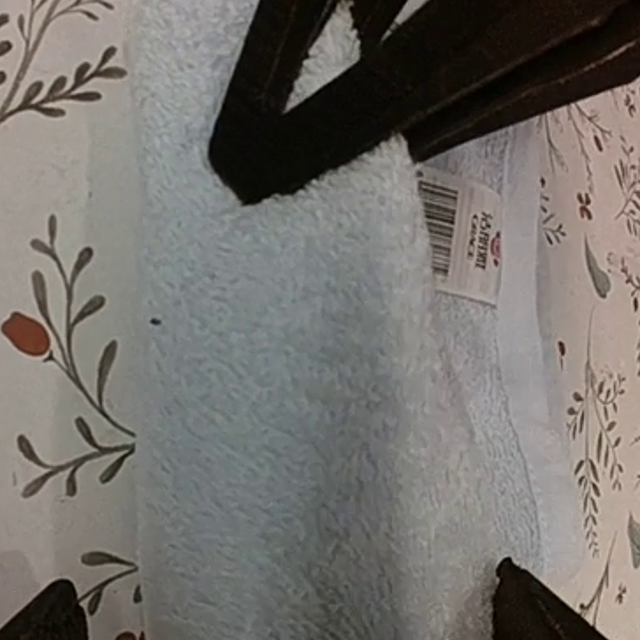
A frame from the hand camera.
The towel @ column 324, row 526 doesn't move, so does the white sewn label @ column 461, row 206 have to travel farther from the camera or closer to the camera to get to it?
closer
Right or left — which way should the gripper go to line up with the white sewn label @ column 461, row 206?
right
Ignoring left and right, is the white sewn label @ column 461, row 206 up or down from the towel @ column 324, row 526 in the picture?
up
Which direction, right or left, would a robot push the towel @ column 324, row 526 to get it to the white sewn label @ column 461, row 206?
right
